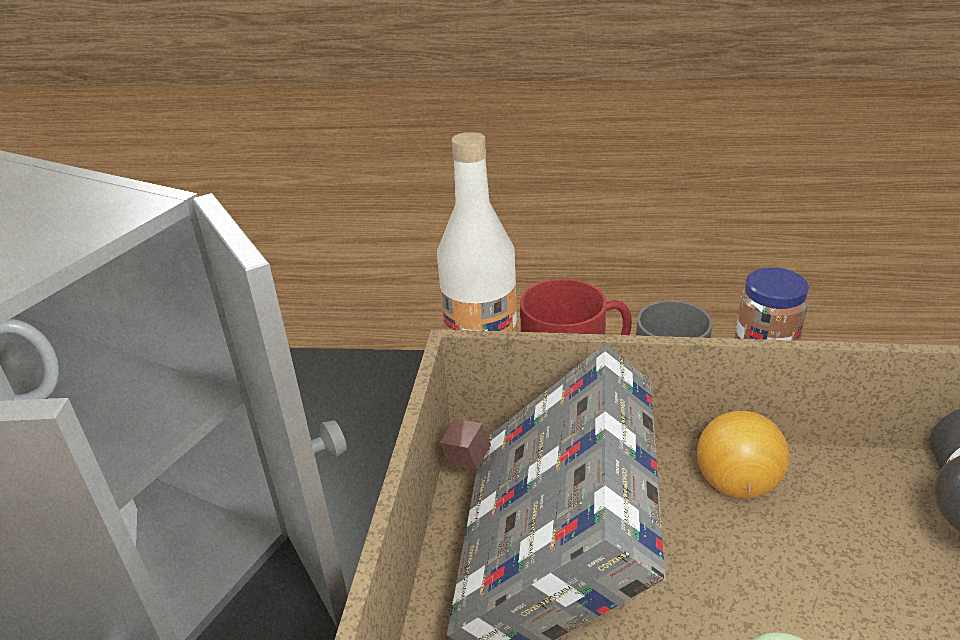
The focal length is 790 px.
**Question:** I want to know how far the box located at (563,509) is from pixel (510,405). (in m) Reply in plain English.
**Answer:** It comes to 0.247m.

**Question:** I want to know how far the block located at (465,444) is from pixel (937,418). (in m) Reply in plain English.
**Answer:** It comes to 0.448m.

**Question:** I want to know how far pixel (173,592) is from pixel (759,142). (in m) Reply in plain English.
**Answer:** It comes to 3.130m.

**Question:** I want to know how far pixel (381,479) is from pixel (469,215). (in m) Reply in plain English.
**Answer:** It comes to 0.274m.

